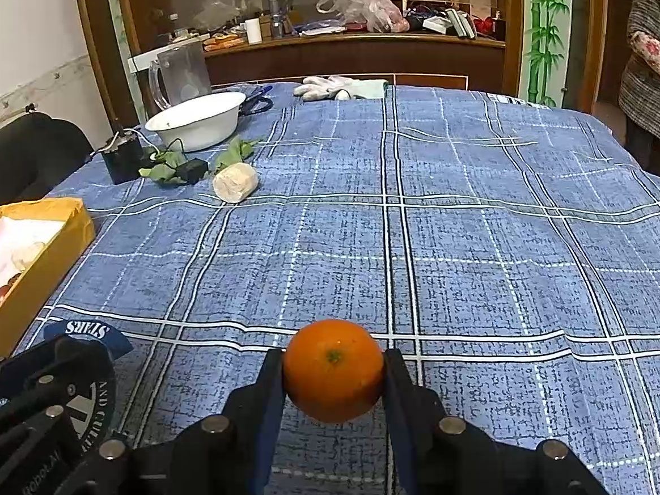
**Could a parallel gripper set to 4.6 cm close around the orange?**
Yes.

